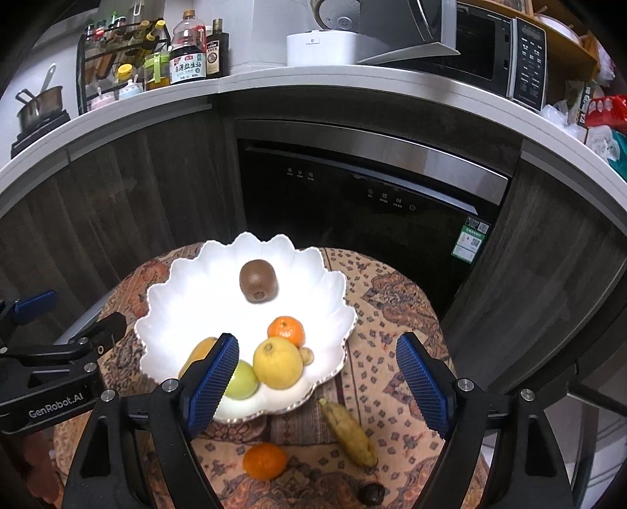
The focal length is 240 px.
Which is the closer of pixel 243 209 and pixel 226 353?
pixel 226 353

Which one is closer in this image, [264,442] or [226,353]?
[226,353]

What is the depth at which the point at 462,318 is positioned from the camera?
463 millimetres

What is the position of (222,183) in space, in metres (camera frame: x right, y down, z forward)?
(-0.263, -0.240, 0.607)

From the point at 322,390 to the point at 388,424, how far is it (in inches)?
3.66

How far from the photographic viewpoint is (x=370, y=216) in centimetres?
46.2

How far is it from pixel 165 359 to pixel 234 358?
22.1cm

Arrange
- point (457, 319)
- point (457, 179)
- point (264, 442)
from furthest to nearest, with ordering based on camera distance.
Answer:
point (457, 319) → point (457, 179) → point (264, 442)

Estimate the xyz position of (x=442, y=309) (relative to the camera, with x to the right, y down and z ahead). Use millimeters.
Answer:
(281, 90, 484)

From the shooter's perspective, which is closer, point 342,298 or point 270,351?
point 270,351

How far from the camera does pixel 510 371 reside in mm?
450

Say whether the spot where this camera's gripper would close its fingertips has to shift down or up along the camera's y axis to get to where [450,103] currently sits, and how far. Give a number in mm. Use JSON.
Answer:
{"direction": "up", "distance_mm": 265}

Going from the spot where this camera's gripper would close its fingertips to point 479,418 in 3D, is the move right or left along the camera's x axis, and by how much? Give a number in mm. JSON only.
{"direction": "right", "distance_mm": 50}

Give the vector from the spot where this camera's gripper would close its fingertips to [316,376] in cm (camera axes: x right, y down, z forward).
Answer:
(-0.1, 7.9, 11.5)

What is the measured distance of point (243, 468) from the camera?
0.190 meters

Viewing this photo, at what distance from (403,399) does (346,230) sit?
0.361 m

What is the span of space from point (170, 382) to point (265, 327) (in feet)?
0.862

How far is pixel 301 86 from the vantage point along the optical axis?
14.22 inches

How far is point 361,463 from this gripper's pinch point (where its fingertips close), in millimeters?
179

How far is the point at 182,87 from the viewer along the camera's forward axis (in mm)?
343

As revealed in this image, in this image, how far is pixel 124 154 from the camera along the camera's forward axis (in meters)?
0.330

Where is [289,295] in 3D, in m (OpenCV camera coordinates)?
(-0.042, 0.039, 0.367)

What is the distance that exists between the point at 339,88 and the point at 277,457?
524 mm

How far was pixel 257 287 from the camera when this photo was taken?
0.334 m

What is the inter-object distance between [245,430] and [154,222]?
0.491 meters

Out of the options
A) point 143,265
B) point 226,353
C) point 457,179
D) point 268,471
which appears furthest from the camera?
point 143,265

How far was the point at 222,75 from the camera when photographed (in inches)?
20.88
